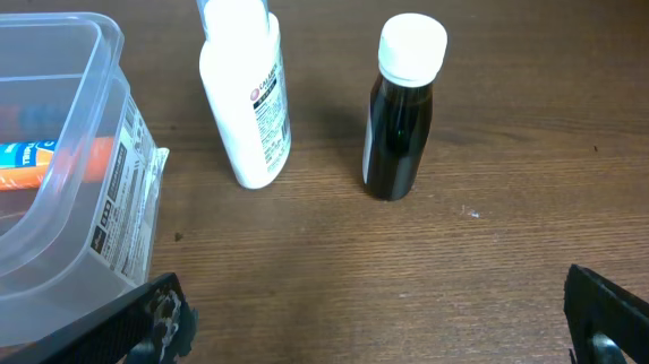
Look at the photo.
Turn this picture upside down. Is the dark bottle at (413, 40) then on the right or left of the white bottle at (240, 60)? left
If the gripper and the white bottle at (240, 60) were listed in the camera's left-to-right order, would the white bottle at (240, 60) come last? no
